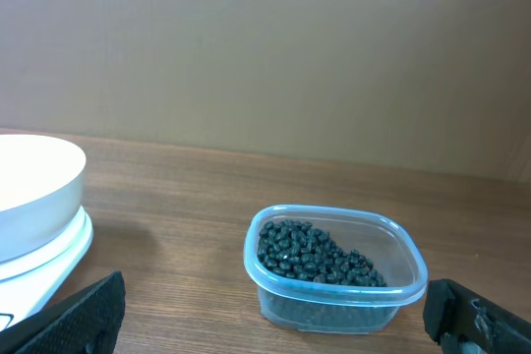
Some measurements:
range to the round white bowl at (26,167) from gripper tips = 0.391 m
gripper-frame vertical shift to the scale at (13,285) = Down 0.126 m
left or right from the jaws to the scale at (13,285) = Left
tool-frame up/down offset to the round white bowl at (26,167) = Down 0.068 m
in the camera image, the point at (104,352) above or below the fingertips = Below
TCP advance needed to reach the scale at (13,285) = 0.133 m
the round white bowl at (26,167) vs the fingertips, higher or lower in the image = Higher
